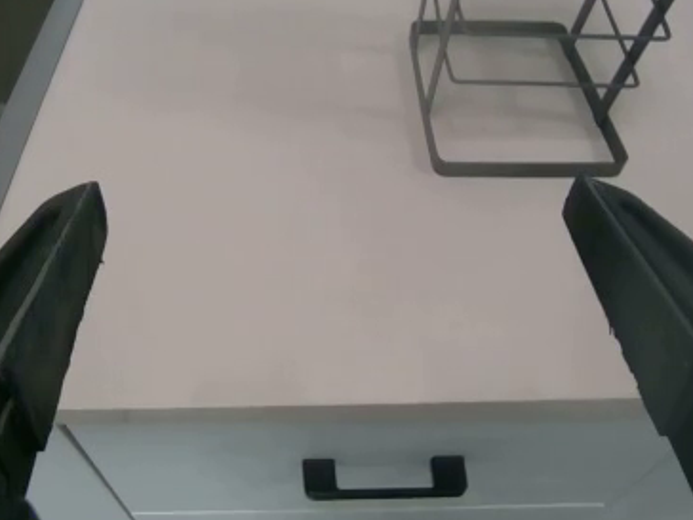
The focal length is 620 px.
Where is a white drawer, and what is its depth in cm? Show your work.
Pixel: (191, 465)
Endpoints: (100, 467), (656, 463)
Size in pixels = √((656 − 100)² + (467 − 463)²) = 556 px
True size ≈ 38.1 cm
Distance = focal length × true size / size in pixels = 620 × 38.1 / 556 = 42.5 cm
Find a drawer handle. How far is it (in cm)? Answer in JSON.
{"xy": [450, 479], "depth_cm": 41.4}
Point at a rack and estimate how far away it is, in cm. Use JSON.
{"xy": [564, 33], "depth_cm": 48.4}
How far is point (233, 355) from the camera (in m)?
0.314
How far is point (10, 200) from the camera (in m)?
0.376
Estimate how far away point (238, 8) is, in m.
0.516
